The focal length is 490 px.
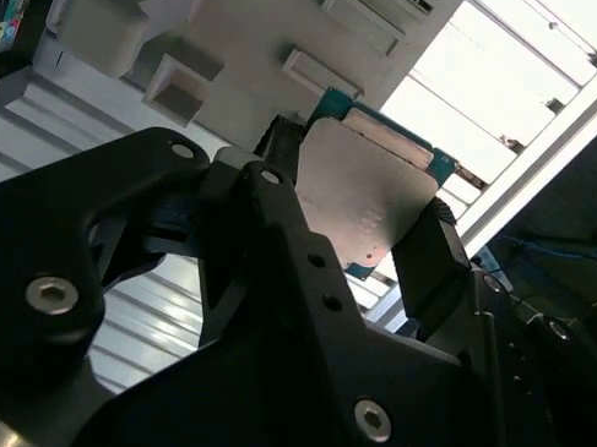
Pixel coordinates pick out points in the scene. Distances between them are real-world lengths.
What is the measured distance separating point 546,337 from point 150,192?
0.09 meters

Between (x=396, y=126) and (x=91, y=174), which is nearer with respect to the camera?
(x=91, y=174)

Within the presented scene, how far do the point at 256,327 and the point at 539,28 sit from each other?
0.32m

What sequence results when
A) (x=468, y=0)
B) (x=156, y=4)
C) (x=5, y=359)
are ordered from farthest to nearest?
(x=468, y=0), (x=156, y=4), (x=5, y=359)

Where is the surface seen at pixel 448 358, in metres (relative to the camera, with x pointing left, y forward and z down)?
(-0.029, 0.093, 0.026)

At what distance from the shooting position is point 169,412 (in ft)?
0.21

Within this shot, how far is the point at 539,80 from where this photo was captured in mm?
330

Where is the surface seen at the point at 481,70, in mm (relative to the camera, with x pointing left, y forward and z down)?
(-128, 329, -108)

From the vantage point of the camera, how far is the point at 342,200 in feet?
0.48

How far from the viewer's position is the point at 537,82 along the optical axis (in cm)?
33.1

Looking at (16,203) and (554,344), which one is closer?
(16,203)

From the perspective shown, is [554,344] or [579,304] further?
[579,304]

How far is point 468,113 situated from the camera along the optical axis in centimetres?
34.6

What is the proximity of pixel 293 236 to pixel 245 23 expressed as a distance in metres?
0.27

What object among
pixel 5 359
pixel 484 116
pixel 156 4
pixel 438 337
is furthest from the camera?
pixel 484 116

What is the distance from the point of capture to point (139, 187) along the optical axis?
0.09 metres

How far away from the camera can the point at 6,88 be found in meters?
0.32

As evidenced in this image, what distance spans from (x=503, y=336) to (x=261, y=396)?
53mm

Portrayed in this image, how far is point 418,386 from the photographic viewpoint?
82mm

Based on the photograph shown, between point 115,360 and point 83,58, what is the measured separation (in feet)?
1.27

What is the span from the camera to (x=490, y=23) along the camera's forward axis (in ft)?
1.03

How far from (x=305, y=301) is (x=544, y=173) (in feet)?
1.14

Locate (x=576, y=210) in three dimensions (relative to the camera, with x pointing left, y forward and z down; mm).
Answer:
(-744, 1252, -36)
